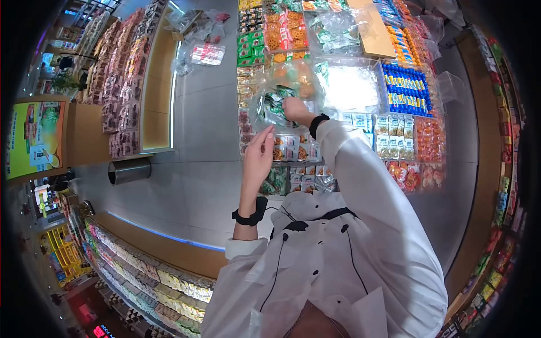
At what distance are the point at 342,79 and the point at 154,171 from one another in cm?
237.9

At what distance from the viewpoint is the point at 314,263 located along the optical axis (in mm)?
264

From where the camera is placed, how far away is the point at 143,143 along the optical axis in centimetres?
133.2

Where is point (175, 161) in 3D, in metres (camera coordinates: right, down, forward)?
(-1.141, -0.088, 1.896)

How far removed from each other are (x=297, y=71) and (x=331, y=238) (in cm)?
66.6

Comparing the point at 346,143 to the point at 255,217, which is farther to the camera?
the point at 255,217

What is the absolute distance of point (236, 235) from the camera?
0.426 m

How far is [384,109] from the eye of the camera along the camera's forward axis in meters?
0.533

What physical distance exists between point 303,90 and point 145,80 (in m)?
1.599

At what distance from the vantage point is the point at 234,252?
40.3cm

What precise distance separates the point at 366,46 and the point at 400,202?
1.871 ft

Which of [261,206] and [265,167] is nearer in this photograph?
[265,167]

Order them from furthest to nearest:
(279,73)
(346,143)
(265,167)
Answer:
(279,73), (265,167), (346,143)

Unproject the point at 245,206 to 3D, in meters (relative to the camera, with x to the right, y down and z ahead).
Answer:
(-0.056, 0.091, 0.405)

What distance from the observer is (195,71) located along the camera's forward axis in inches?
64.20

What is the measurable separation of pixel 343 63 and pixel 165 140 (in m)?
1.832

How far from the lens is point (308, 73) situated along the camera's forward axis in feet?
2.115

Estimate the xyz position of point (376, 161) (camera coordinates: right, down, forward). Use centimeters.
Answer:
(18.1, -1.2, 25.0)

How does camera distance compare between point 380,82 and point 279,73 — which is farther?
point 279,73

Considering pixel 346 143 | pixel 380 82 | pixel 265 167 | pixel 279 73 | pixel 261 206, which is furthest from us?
pixel 279 73

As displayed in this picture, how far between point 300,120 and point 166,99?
1870mm

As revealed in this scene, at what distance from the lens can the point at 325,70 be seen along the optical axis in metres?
0.554

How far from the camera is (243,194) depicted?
0.408 meters
